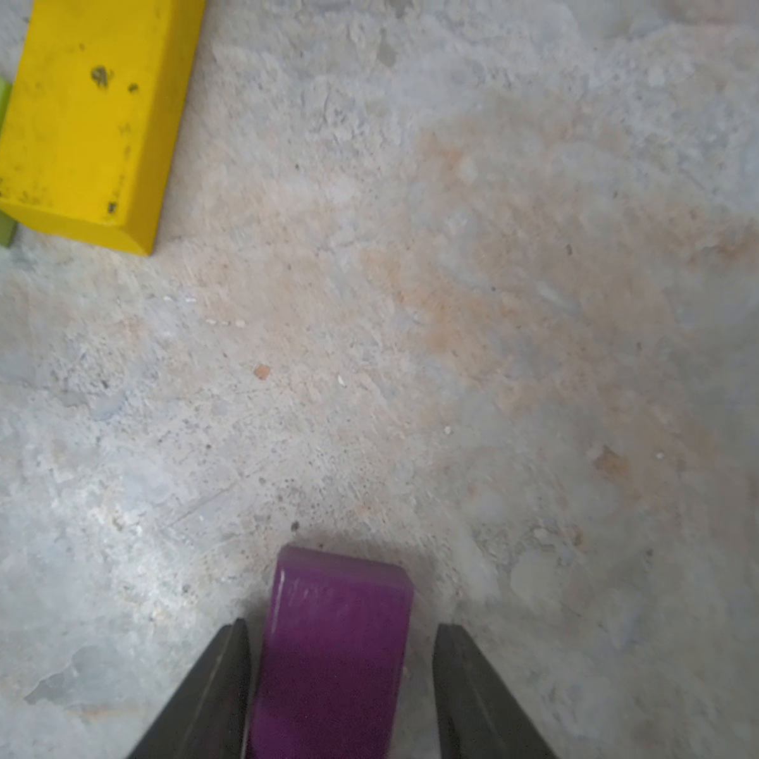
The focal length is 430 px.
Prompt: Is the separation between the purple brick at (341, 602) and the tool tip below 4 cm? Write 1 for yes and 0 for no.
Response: 1

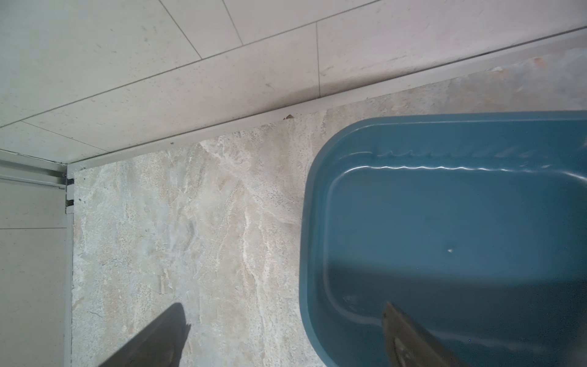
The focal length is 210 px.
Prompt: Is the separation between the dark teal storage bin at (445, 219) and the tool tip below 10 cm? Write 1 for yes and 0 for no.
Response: 0

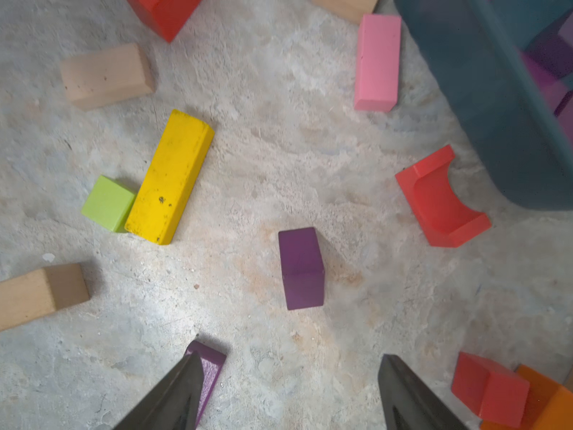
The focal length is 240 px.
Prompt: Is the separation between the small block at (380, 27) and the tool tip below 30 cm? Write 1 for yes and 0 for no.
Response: 1

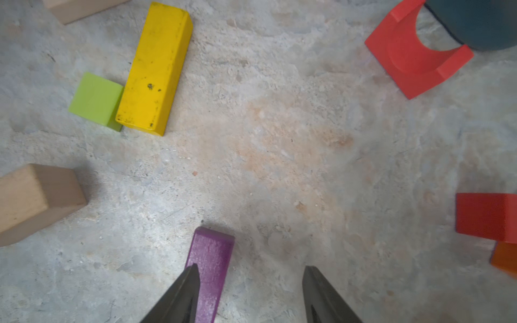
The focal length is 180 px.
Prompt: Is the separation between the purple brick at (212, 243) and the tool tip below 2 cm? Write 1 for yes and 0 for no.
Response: 0

